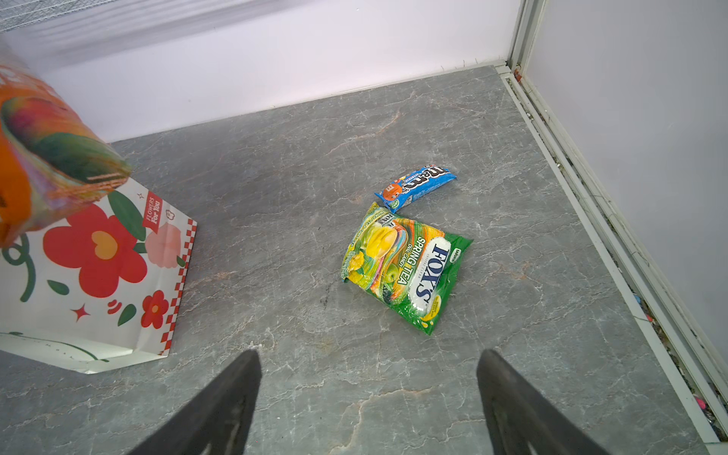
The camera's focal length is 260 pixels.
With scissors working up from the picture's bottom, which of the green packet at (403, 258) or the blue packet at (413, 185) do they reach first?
the green packet

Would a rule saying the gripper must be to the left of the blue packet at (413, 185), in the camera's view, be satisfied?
yes

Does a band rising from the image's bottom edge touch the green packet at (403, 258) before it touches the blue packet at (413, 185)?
yes

